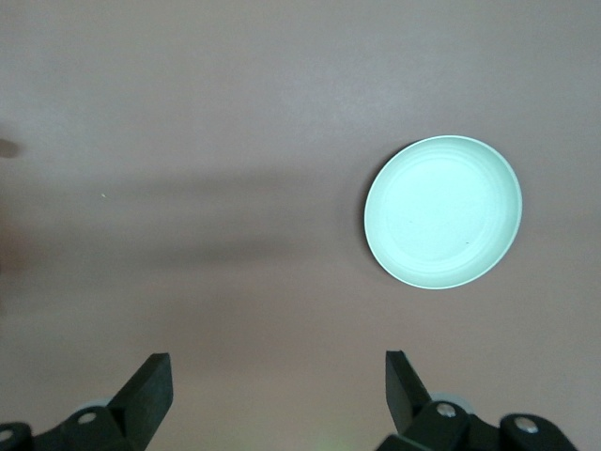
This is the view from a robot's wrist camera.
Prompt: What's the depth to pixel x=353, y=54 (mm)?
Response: 484mm

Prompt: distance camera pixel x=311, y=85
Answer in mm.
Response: 494mm

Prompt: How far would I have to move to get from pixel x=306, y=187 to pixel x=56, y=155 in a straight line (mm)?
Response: 364mm

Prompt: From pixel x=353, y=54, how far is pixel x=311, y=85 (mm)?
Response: 69mm

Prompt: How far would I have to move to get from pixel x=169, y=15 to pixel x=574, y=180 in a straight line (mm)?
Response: 610mm

